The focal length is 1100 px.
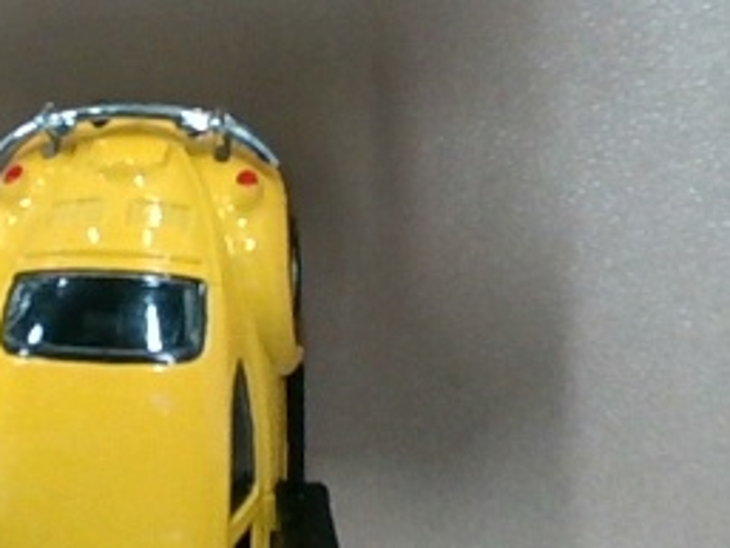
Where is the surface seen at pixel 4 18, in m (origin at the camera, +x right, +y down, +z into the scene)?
(-0.052, -0.037, 0.151)

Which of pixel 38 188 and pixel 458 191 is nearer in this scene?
pixel 38 188

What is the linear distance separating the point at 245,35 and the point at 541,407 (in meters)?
0.069

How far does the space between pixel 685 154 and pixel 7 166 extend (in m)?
0.092

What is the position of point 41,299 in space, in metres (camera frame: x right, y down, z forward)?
(-0.040, 0.003, 0.134)

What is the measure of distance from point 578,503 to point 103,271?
83mm

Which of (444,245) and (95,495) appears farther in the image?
(444,245)

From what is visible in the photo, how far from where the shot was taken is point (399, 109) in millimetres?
155

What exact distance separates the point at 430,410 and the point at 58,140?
2.70 inches

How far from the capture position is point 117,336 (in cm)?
13.4

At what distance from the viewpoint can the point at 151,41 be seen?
5.98 inches

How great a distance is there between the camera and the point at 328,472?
174 millimetres

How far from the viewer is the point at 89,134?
0.143 meters

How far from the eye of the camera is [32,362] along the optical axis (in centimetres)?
13.4

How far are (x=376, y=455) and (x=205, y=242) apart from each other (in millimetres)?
52

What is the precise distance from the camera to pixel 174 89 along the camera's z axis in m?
0.154

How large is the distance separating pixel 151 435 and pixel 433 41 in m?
0.065

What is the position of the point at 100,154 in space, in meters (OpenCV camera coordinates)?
(-0.034, -0.015, 0.139)

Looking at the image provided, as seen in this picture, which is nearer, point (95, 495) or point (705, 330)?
point (95, 495)

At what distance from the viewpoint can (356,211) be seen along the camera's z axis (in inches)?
6.32

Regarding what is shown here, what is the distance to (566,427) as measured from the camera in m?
0.171
